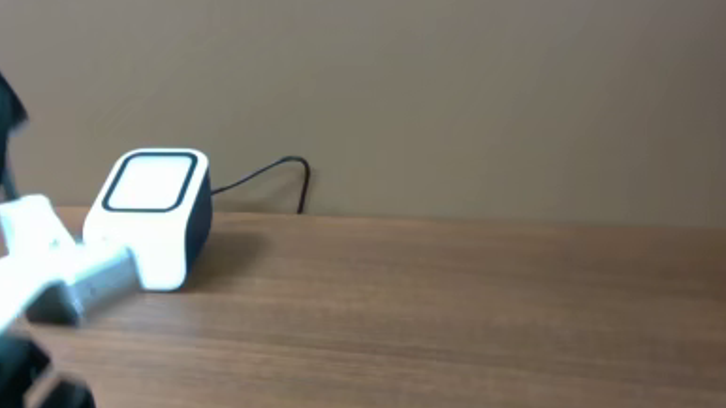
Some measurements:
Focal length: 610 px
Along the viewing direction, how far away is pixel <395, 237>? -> ~23.0 inches
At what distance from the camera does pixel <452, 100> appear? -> ~23.0 inches
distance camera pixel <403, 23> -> ~22.1 inches
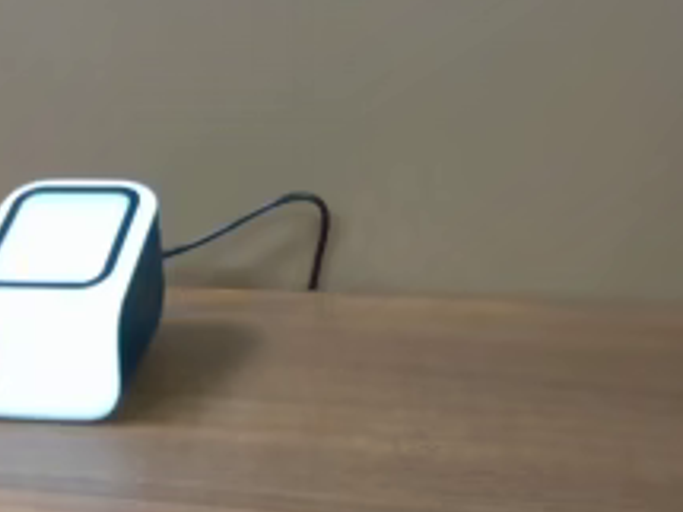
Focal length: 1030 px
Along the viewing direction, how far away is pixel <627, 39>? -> ~22.1 inches
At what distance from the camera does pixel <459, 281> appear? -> ~24.8 inches
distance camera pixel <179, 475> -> ~18.0 inches
